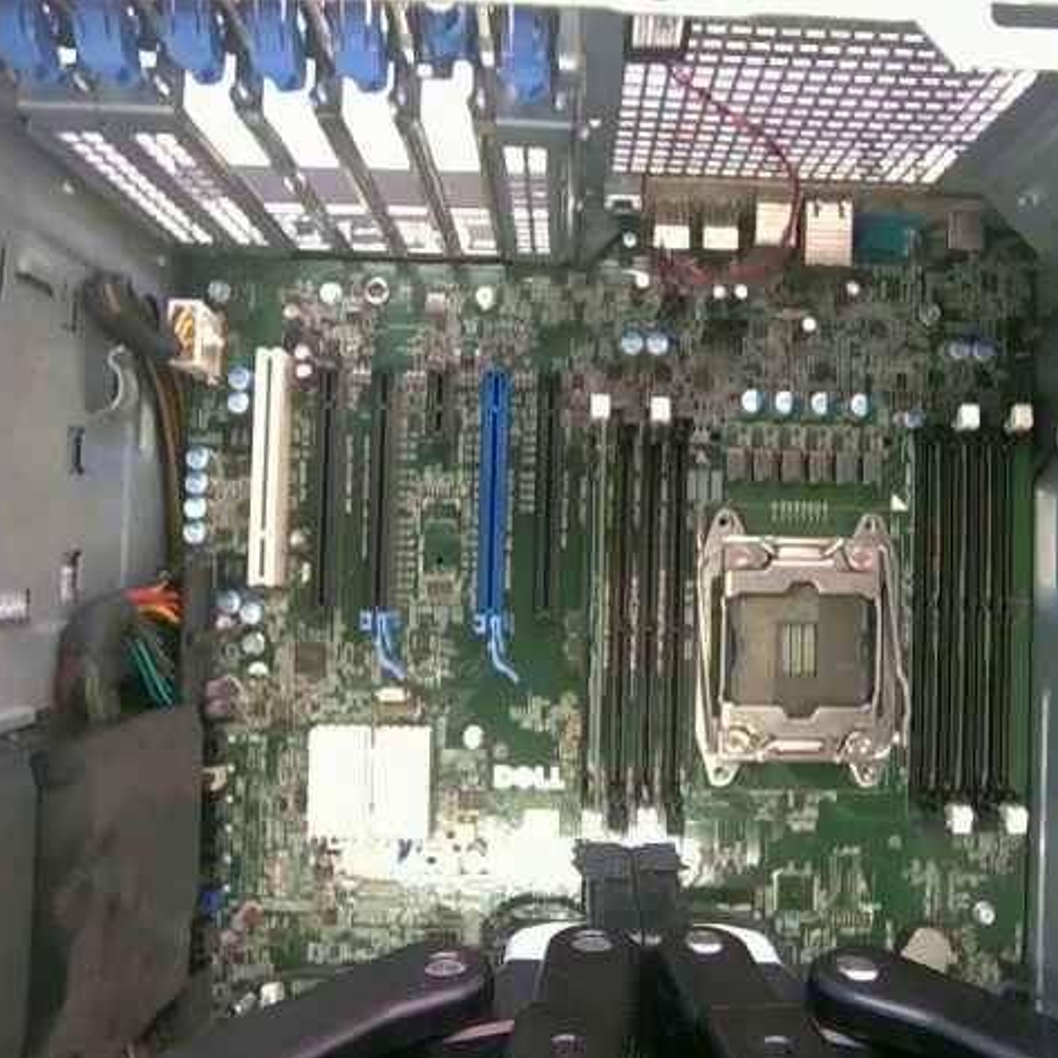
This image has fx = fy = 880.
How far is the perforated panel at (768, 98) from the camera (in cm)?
25.5
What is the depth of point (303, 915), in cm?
33.0
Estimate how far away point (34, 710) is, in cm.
24.9
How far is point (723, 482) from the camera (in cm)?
33.9
